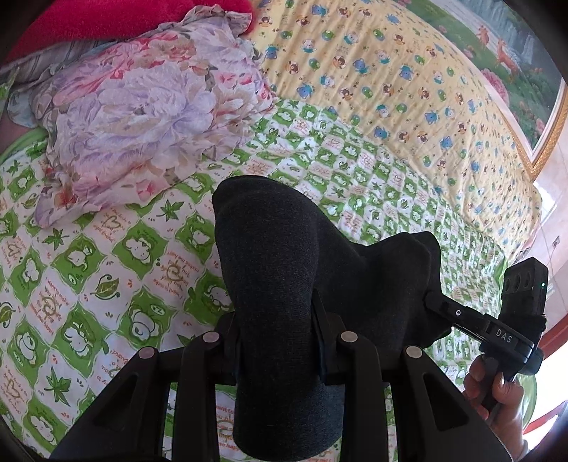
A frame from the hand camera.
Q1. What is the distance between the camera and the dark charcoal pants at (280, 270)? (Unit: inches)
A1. 3.9 inches

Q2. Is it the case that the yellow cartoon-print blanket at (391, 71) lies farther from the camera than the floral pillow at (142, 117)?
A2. Yes

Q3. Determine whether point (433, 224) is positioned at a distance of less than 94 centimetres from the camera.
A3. Yes

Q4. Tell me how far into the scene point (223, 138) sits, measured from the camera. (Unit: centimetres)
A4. 29.6 centimetres

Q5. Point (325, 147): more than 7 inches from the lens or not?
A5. Yes

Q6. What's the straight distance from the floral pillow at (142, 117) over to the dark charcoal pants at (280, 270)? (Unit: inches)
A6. 9.0 inches

